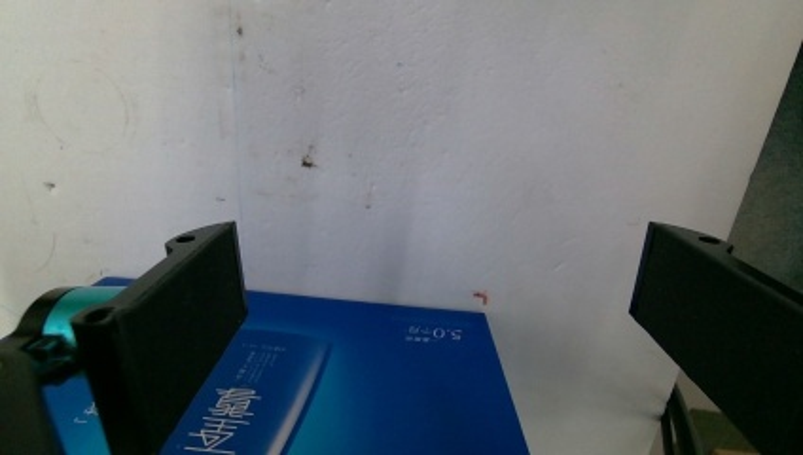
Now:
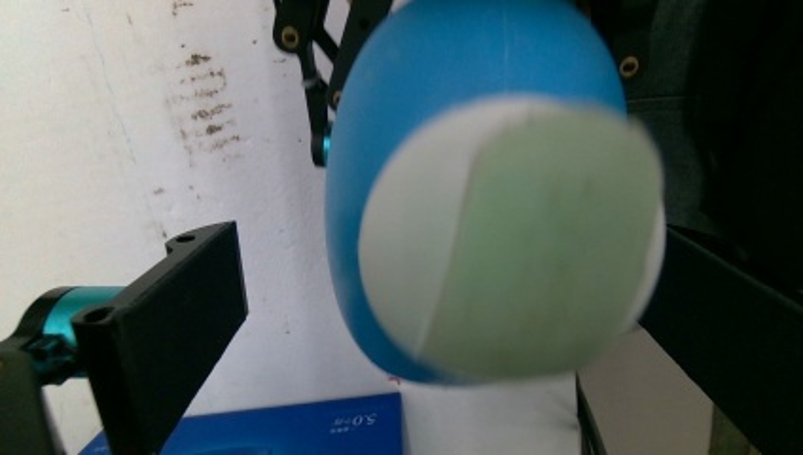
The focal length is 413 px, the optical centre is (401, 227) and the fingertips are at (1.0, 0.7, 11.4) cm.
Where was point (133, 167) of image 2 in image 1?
out of view
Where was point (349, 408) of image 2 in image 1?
[428, 318]
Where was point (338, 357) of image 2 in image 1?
[423, 253]
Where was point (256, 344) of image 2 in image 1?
[328, 213]
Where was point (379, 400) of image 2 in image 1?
[465, 317]
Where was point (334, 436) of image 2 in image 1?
[410, 344]
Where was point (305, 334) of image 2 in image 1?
[390, 214]
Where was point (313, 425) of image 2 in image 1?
[385, 328]
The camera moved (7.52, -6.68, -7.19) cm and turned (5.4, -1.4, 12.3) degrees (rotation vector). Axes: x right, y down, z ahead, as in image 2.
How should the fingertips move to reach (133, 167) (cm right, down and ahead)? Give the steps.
In image 1: out of view, so can't triangulate
Depth by eye ≈ 28.6 cm
Right of the camera ≈ -18.8 cm
Down from the camera ≈ -4.2 cm
From the fingertips = (right, down, depth) - fingertips = (-18.8, -4.2, 28.6) - (1.0, 0.7, 11.4) = (-19.8, -4.9, 17.2) cm
Between the fingers? no
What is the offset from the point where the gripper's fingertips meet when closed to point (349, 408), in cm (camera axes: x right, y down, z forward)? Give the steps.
In image 1: (428, 318)
Lens distortion: small
Corrected for the turn = (428, 318) rotated by (-5.4, 1.4, -12.3) degrees = (462, 351)
Parallax in x = 462 - 349 = 113 px
Pixels from centre = 462 - 401 = 61 px
Depth = (focal length × move right - pixels from centre × move ahead) / parallax = (413 × 7.52 - 61 × (-7.19)) / 113 = (3105.76 - (-438.59)) / 113 = 3544.35 / 113 = 31.4 cm
Right of the camera = (x - centre x) × depth / focal length = (349 - 401) × 31.4 / 413 = -4.0 cm
Down from the camera = (y - centre y) × depth / focal length = (408 - 227) × 31.4 / 413 = 13.8 cm
From the fingertips = (right, down, depth) - fingertips = (-4.0, 13.8, 31.4) - (1.0, 0.7, 11.4) = (-5.0, 13.1, 20.0) cm
Between the fingers? no
